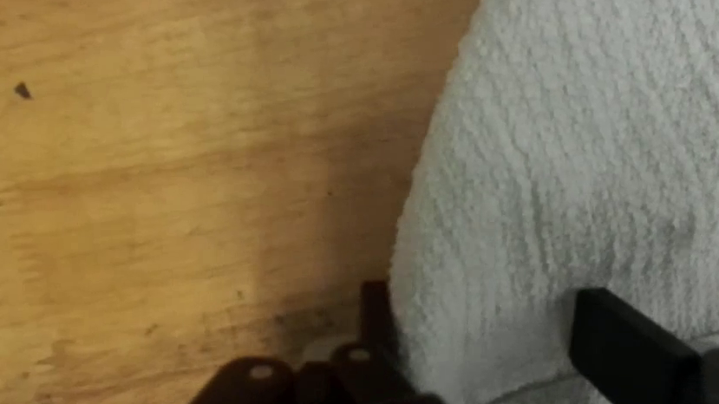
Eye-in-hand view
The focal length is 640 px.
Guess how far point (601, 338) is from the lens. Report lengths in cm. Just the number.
14.7
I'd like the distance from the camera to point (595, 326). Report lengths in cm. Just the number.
15.0
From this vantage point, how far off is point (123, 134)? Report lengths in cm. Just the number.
16.8
